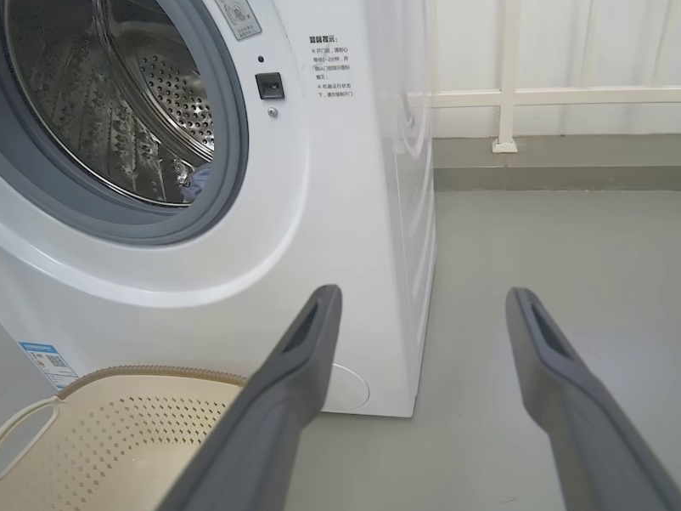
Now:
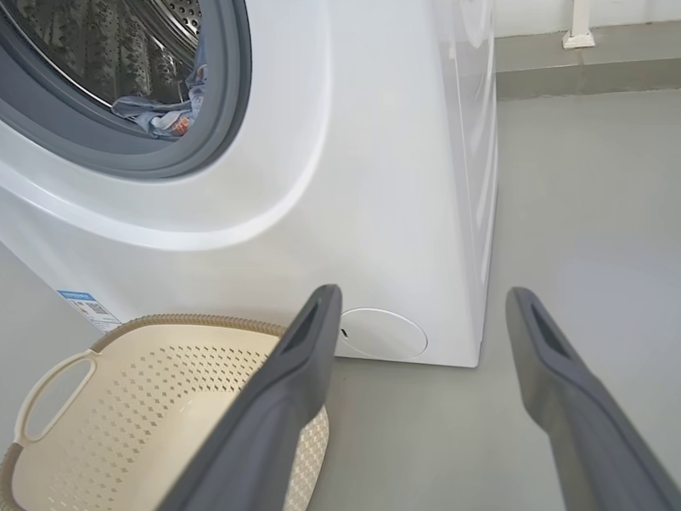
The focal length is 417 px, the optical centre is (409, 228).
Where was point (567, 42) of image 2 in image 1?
[495, 147]
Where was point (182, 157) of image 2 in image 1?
[175, 229]
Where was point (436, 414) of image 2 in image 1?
[372, 462]
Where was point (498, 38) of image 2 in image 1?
[436, 139]
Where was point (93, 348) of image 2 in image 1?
[59, 395]
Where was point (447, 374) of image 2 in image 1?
[384, 426]
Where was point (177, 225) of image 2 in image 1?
[157, 285]
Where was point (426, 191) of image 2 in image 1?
[372, 265]
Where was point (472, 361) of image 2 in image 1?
[408, 412]
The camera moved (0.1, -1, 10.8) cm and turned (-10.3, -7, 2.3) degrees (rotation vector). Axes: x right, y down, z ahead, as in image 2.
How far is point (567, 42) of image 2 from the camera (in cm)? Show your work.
In image 1: (495, 147)
Lens distortion: small
With the camera's turn undone = (495, 147) rotated by (10.3, 7, -2.3) degrees = (551, 56)
Disparity in x = 551 - 567 = -16 px
Pixels from centre = 551 - 409 = 142 px
Depth = (focal length × move right - pixels from centre × move ahead) / disparity = (417 × 0.1 - 142 × 10.8) / (-16) = (41.7 - 1533.6) / (-16) = -1491.9 / (-16) = 93.2 cm
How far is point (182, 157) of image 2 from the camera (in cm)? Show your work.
In image 1: (175, 229)
Lens distortion: small
With the camera's turn undone = (175, 229) rotated by (10.3, 7, -2.3) degrees = (234, 163)
Disparity in x = 234 - 182 = 52 px
Pixels from centre = 234 - 409 = -175 px
Depth = (focal length × move right - pixels from centre × move ahead) / disparity = (417 × 0.1 - (-175) × 10.8) / 52 = (41.7 - (-1890)) / 52 = 1931.7 / 52 = 37.1 cm
